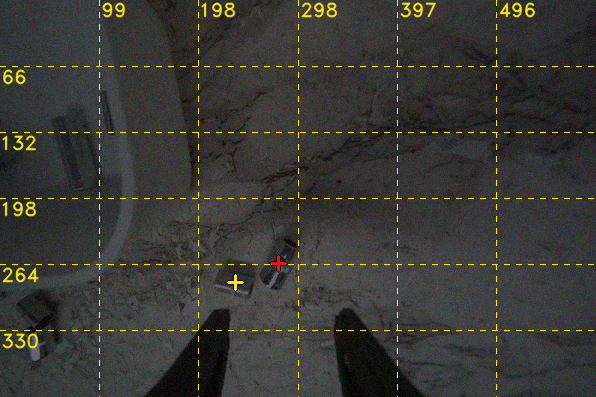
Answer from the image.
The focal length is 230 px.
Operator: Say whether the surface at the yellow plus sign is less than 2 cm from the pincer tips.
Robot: no
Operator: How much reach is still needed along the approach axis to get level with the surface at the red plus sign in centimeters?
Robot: 4
